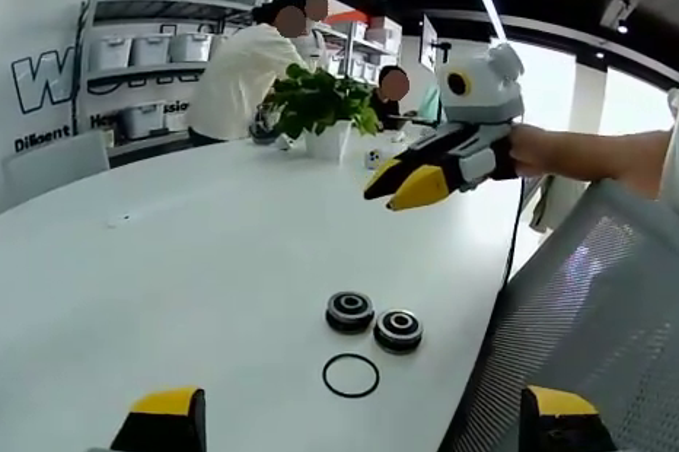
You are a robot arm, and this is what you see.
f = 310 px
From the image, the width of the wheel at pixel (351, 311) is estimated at 4.1 cm.
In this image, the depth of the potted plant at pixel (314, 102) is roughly 81.2 cm.
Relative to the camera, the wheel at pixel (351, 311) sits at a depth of 26.9 cm.
